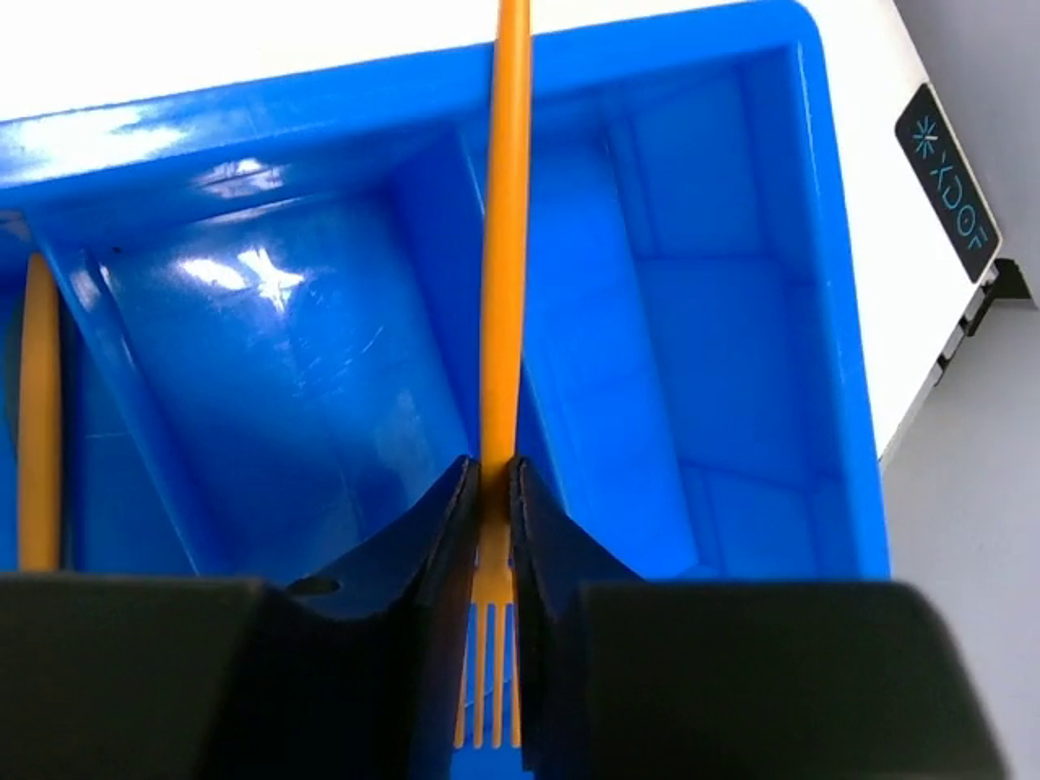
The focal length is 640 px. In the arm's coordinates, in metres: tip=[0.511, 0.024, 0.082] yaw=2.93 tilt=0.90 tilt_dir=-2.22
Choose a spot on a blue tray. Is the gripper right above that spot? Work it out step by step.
Blue tray: pixel (262, 244)
Where the gripper would land: (411, 435)
Gap right in the image ≈ -0.043 m
Gap up in the image ≈ 0.056 m
Image right, in the arm's axes = (cos(yaw), sin(yaw)) = (cos(2.93), sin(2.93)) = (-0.978, 0.210)
Image up, in the arm's axes = (-sin(yaw), cos(yaw)) = (-0.210, -0.978)
Move = gap right · image right + gap up · image up = -0.043 · (-0.978, 0.210) + 0.056 · (-0.210, -0.978) = (0.030, -0.064) m
Goal = tip + move = (0.511, 0.024) + (0.030, -0.064) = (0.541, -0.040) m
Distance to move = √(0.030² + (-0.064)²) = 0.071 m
Lined up (within 0.02 m)? 0.071 ≥ 0.02, so no
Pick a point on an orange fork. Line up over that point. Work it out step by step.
Orange fork: pixel (511, 93)
Where the gripper would land: (411, 435)
Gap right in the image ≈ -0.008 m (measured parallel to the ground, though from here the point appears right of the landing spot)
Gap up in the image ≈ 0.076 m
Image right, in the arm's axes = (cos(yaw), sin(yaw)) = (cos(2.93), sin(2.93)) = (-0.978, 0.210)
Image up, in the arm's axes = (-sin(yaw), cos(yaw)) = (-0.210, -0.978)
Move = gap right · image right + gap up · image up = -0.008 · (-0.978, 0.210) + 0.076 · (-0.210, -0.978) = (-0.008, -0.076) m
Goal = tip + move = (0.511, 0.024) + (-0.008, -0.076) = (0.503, -0.052) m
Distance to move = √((-0.008)² + (-0.076)²) = 0.076 m
Lined up to begin with (within 0.02 m)? 0.076 ≥ 0.02, so no
